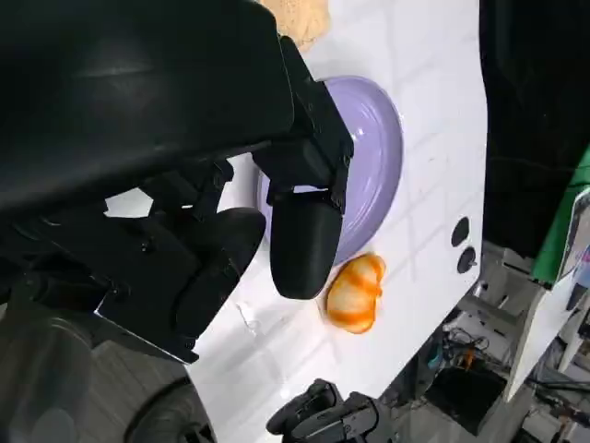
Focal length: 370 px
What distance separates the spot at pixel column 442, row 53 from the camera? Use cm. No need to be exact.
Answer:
45 cm
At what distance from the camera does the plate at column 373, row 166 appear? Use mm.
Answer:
421 mm
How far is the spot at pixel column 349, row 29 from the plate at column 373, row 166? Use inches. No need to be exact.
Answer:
6 in
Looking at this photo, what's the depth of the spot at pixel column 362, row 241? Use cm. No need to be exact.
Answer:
44 cm
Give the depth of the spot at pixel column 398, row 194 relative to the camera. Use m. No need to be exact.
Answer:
0.49 m
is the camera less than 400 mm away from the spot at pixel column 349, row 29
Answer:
Yes
